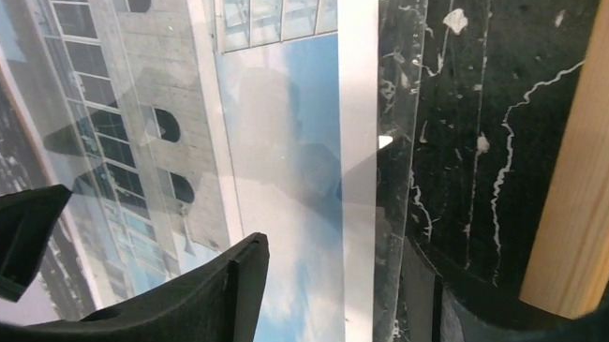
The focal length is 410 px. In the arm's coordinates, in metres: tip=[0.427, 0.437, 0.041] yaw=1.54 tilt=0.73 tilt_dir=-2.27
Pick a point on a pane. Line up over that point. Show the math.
Pane: pixel (73, 13)
Spot straight below the gripper: (354, 227)
Gap right in the image: about -0.173 m
Gap up in the image: about 0.075 m
Image right, in the arm's axes = (cos(yaw), sin(yaw)) = (cos(1.54), sin(1.54)) = (0.031, 1.000)
Image up, in the arm's axes = (-sin(yaw), cos(yaw)) = (-1.000, 0.031)
Move = gap right * image right + gap up * image up = -0.173 * (0.031, 1.000) + 0.075 * (-1.000, 0.031) = (-0.080, -0.171) m
New position = tip + move = (0.427, 0.437) + (-0.080, -0.171) = (0.347, 0.266) m
Length of the move = sqrt((-0.080)^2 + (-0.171)^2) = 0.189 m
Lined up before the move (within 0.02 m)? 0.189 >= 0.02, so no
